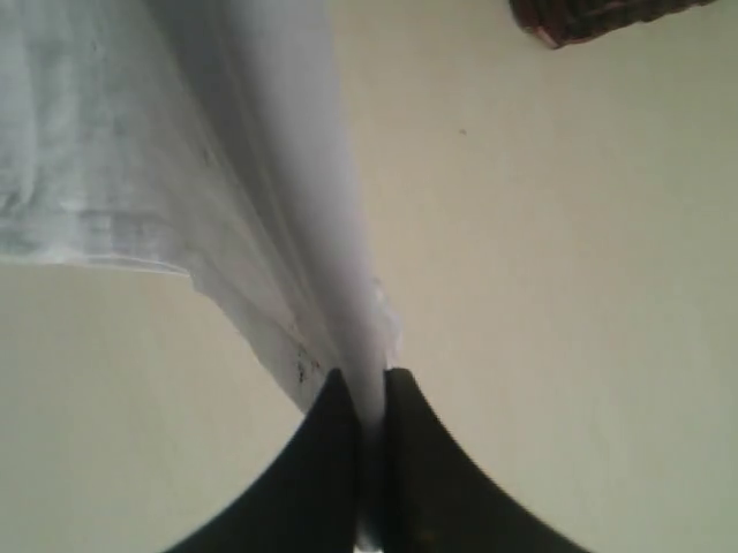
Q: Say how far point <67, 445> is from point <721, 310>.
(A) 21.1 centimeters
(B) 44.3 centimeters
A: B
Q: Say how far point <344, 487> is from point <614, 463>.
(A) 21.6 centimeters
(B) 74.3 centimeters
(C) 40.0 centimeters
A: C
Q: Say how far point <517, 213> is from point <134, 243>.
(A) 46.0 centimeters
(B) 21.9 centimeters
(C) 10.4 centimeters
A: B
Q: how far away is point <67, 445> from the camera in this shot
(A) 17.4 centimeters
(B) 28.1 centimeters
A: B
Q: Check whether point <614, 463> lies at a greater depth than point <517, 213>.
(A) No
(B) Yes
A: B
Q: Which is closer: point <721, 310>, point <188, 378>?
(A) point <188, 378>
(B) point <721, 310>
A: A
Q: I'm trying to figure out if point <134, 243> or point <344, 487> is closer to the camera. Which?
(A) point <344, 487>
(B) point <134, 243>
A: A
